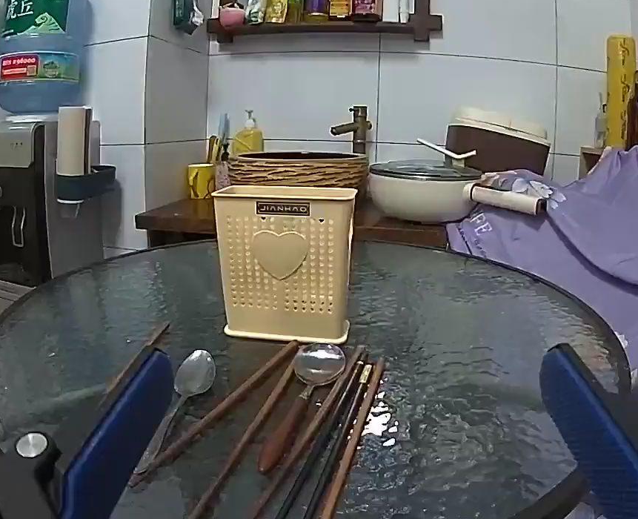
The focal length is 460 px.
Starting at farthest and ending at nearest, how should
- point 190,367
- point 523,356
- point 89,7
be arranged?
point 89,7 > point 523,356 > point 190,367

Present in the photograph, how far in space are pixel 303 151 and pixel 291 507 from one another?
133.8cm

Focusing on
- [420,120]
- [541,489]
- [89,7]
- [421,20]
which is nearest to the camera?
[541,489]

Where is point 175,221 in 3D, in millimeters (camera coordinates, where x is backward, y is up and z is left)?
(-1137, 93, 370)

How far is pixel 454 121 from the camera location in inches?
48.02

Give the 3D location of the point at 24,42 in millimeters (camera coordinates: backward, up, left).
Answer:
(-897, 528, 775)

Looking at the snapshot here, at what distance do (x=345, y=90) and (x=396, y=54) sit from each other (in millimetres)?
206

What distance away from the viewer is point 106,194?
1225 mm

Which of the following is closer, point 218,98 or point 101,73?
point 101,73

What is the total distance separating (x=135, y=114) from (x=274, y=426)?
3.507 ft

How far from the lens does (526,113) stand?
1324mm

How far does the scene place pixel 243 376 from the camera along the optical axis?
0.416m

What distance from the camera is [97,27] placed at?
109.6cm

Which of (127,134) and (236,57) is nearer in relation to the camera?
(127,134)

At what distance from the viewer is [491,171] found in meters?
1.157

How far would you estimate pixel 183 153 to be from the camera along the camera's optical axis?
1.385 m

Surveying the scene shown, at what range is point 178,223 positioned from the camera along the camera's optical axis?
1.136m

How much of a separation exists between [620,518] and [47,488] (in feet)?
0.365

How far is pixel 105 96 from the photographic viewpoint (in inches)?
45.17

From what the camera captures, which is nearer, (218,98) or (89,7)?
(89,7)

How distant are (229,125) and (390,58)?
59.5cm

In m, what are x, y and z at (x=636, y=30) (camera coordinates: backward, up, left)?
(-1.120, 0.753, -1.068)

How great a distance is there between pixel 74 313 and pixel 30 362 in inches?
5.27
